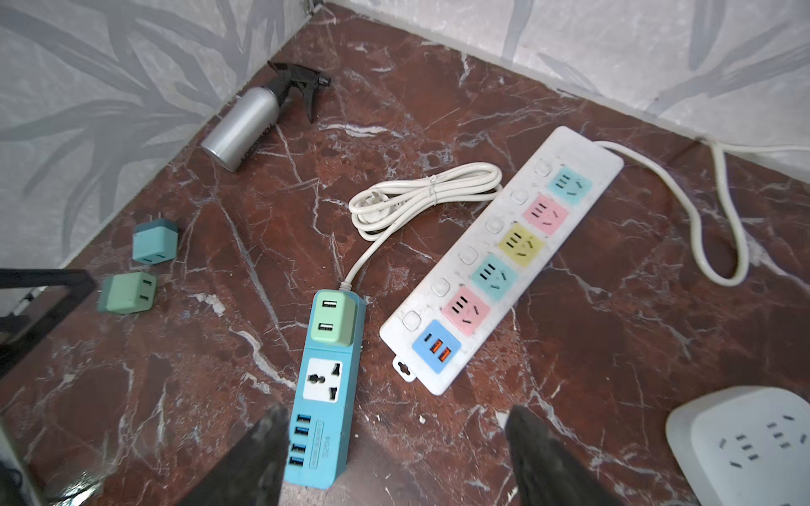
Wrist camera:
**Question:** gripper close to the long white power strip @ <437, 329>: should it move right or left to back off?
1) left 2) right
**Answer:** 1

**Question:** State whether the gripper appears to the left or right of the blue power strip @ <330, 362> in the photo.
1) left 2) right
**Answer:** 2

